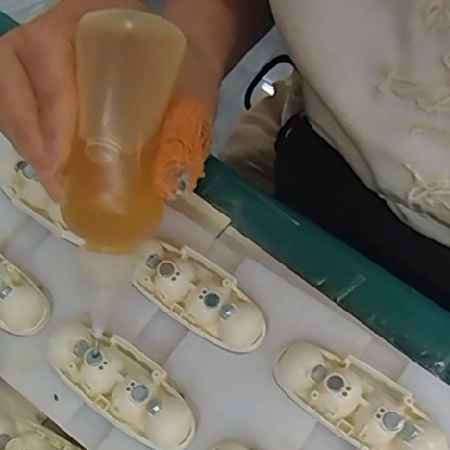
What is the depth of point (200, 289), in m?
0.21
